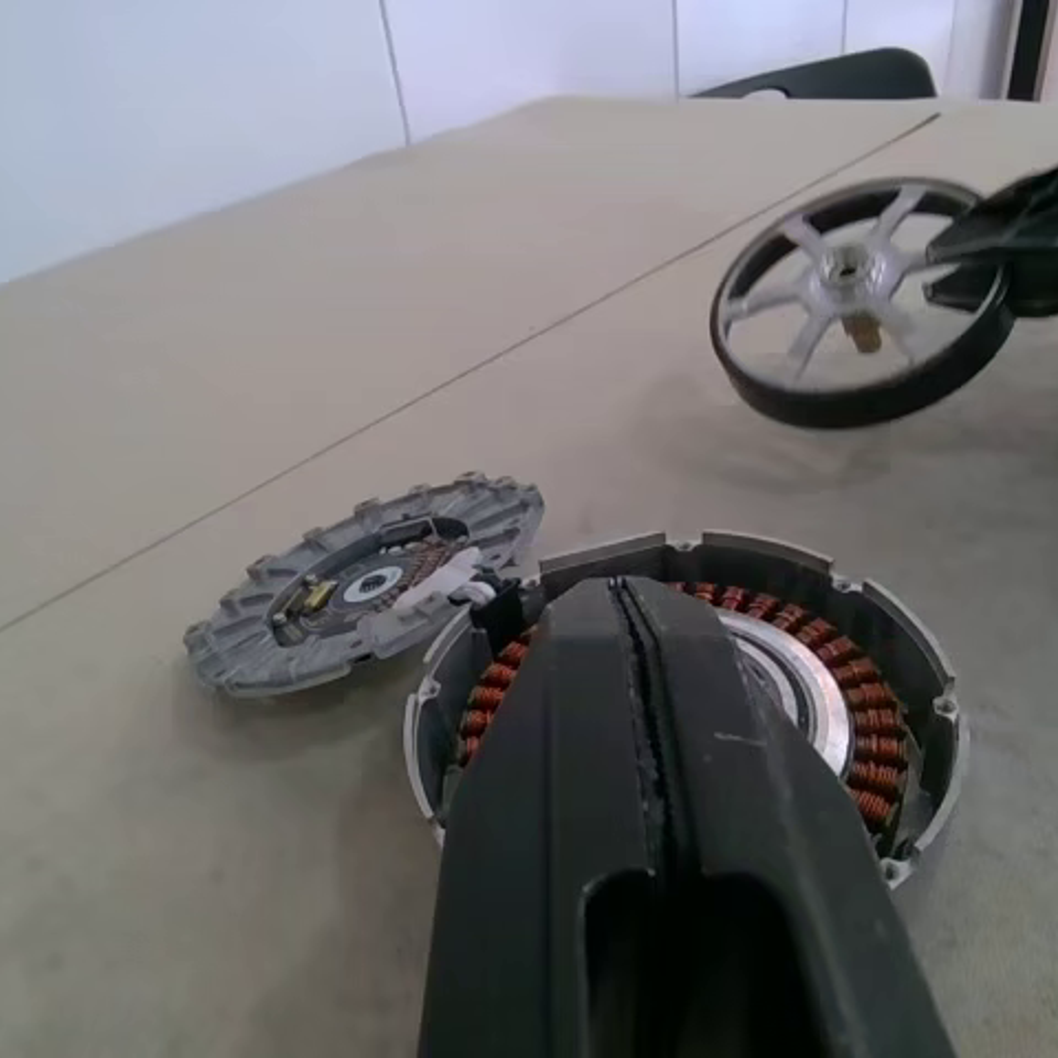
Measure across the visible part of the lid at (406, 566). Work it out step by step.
Physical size ≈ 8.3 cm
Edge pixels: (191, 656), (543, 510)
Apparent size = sqrt((543 - 191)^2 + (656 - 510)^2) = 381 px
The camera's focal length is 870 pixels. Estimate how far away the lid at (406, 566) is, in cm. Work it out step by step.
Depth = focal length * physical size / apparent size = 870 * 8.3 / 381 = 19.0 cm
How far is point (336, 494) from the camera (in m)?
0.250
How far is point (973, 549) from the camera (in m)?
0.186
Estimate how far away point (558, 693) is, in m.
0.069
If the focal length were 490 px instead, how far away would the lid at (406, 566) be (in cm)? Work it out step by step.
Depth = focal length * physical size / apparent size = 490 * 8.3 / 381 = 10.7 cm
